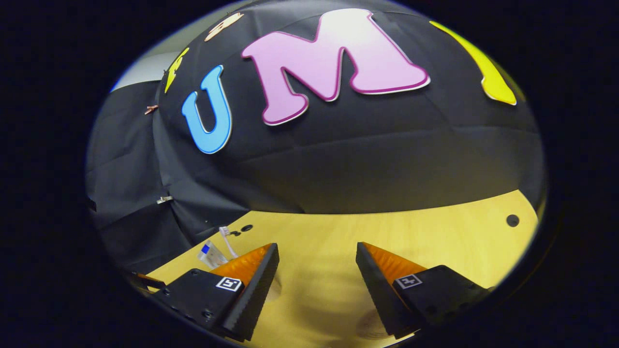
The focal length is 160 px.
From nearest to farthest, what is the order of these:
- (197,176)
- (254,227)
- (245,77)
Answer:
1. (245,77)
2. (254,227)
3. (197,176)

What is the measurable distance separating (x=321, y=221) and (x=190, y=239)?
87.4cm

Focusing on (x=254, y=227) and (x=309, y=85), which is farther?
(x=254, y=227)

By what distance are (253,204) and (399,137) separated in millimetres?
597

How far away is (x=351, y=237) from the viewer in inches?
13.49

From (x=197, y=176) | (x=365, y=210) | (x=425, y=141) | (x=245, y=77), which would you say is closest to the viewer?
(x=425, y=141)

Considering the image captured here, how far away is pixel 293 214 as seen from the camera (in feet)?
1.790

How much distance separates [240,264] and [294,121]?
31.8 cm

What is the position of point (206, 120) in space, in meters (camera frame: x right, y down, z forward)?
(-0.352, -0.224, 0.408)

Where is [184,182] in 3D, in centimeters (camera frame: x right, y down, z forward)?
(-70.9, 3.0, 67.0)

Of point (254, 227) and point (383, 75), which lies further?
point (254, 227)

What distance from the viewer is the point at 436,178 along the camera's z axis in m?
0.264

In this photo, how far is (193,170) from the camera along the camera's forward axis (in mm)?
644

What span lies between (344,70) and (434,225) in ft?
1.359

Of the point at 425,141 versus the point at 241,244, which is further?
the point at 241,244

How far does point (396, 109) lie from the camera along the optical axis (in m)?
0.231

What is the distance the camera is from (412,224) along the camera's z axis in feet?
0.963

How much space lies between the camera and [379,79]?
0.211 meters

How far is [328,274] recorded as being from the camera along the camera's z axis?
246mm

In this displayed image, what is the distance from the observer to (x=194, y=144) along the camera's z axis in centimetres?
54.2

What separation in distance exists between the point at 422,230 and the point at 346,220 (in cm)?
21.7

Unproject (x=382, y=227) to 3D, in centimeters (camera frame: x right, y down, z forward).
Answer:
(17.6, 13.6, 33.3)

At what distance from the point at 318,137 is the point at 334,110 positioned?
0.257 feet
